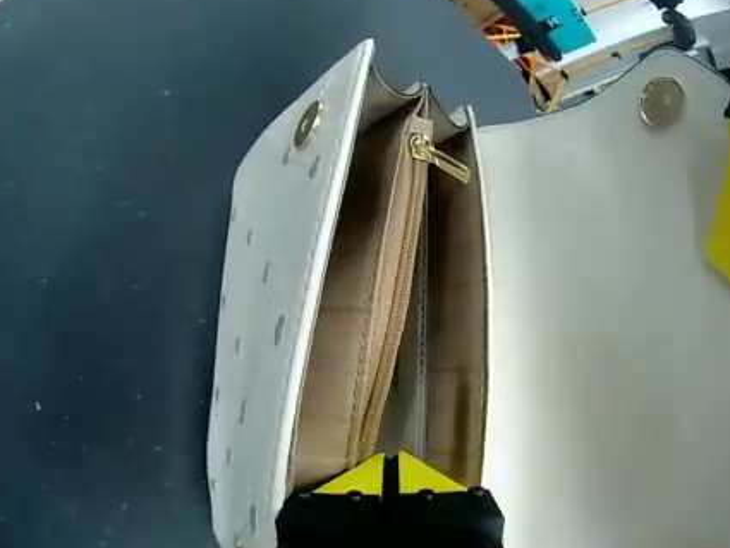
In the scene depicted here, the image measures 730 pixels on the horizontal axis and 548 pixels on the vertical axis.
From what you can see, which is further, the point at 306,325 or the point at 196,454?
the point at 196,454

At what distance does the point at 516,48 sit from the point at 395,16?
1.081m

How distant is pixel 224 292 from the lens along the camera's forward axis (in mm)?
162

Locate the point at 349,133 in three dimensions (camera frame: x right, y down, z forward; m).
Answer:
(-0.005, -0.041, 0.099)

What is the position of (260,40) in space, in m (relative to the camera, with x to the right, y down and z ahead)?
(-0.082, -0.180, 0.228)

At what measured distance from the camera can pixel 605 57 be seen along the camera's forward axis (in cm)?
227.3

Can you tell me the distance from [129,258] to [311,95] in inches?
4.50

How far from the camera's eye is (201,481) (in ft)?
0.483

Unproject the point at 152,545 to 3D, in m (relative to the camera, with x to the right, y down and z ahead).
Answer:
(-0.111, 0.128, 0.119)

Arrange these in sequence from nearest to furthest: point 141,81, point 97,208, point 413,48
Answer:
point 97,208 < point 141,81 < point 413,48

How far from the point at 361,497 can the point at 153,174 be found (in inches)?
7.17

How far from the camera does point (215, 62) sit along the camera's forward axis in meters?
0.202

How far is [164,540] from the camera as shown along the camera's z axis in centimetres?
12.4

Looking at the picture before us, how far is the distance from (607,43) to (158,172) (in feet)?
11.677

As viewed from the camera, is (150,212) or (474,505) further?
(150,212)

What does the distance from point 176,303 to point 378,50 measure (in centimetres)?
29.6

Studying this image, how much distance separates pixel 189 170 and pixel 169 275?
0.198 feet

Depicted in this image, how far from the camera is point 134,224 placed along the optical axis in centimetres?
15.7

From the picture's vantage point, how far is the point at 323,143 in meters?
0.106

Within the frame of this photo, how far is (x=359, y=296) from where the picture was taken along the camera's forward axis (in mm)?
100

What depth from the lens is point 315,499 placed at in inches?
2.74

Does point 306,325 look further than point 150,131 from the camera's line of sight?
No

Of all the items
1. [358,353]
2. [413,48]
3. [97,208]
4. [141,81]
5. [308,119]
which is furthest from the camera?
[413,48]
